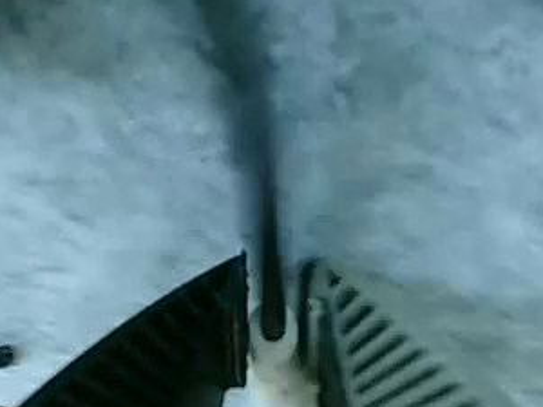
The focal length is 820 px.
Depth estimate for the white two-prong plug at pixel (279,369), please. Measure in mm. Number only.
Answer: 127
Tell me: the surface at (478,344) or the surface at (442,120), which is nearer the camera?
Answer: surface at (442,120)
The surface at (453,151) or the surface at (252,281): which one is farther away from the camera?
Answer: surface at (252,281)
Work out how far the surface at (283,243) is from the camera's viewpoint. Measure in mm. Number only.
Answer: 119
